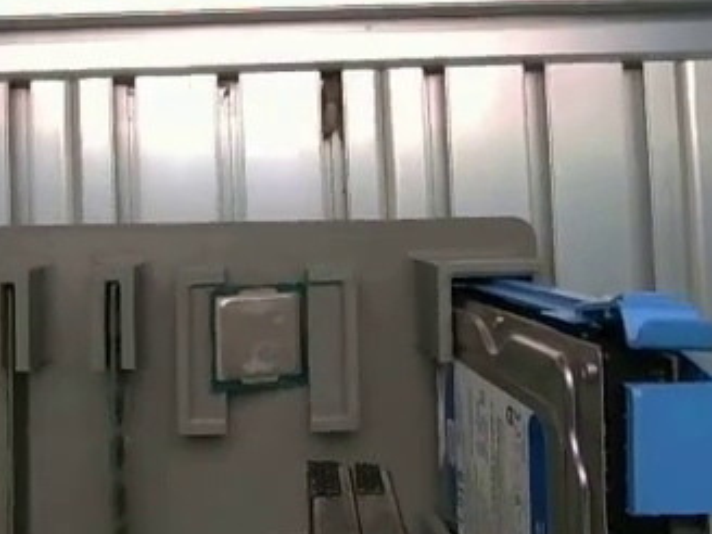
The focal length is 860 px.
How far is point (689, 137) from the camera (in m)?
0.340
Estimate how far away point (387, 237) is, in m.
0.322
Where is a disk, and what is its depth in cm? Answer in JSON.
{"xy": [567, 430], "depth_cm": 18.9}
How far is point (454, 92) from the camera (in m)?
0.336
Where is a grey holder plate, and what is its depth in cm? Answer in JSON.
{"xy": [81, 257], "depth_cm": 31.7}
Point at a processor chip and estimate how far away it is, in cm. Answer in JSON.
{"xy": [257, 337], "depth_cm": 30.9}
